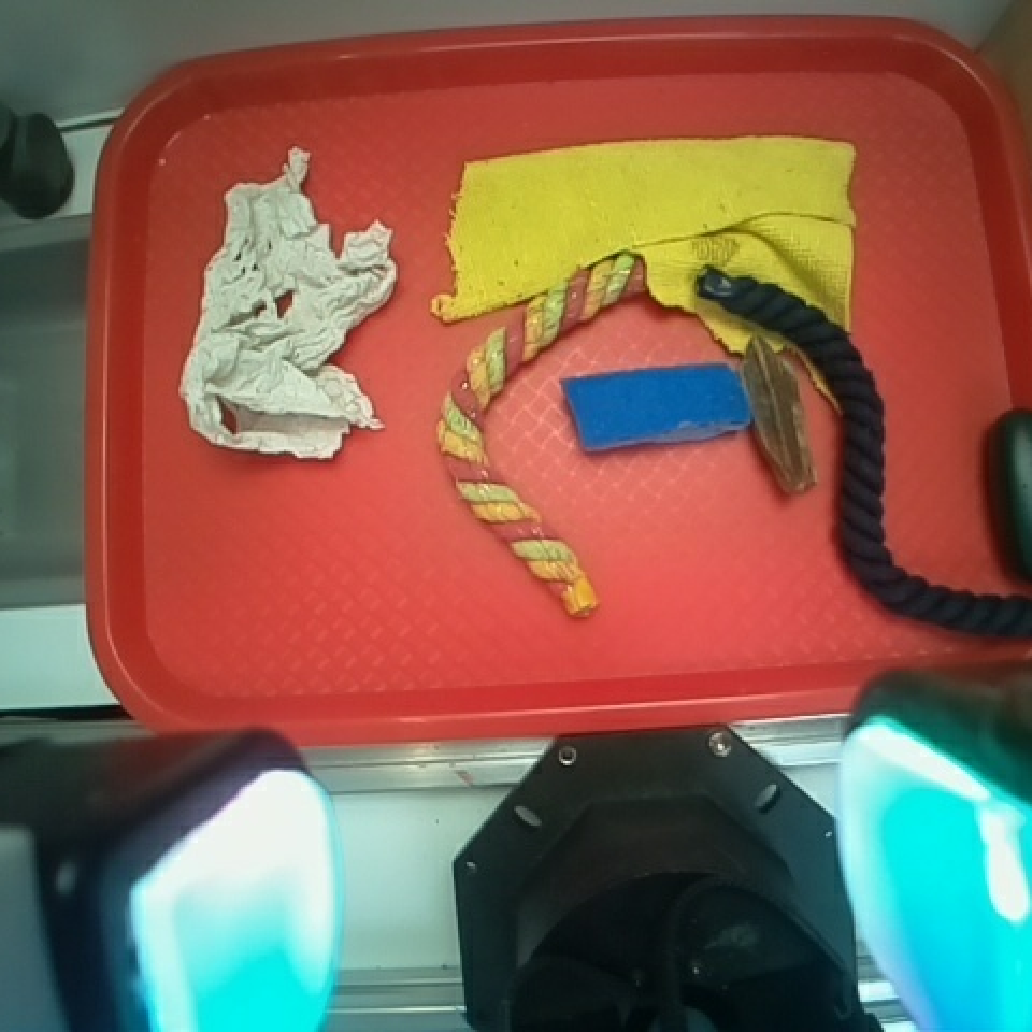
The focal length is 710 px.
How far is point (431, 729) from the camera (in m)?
0.273
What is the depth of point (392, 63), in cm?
29.6
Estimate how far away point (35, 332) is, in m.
0.308
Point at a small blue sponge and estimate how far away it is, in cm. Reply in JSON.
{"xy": [678, 403], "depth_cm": 27.9}
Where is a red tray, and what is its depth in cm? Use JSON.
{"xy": [319, 600], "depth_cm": 28.9}
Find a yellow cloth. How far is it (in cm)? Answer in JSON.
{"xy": [753, 205], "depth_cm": 28.6}
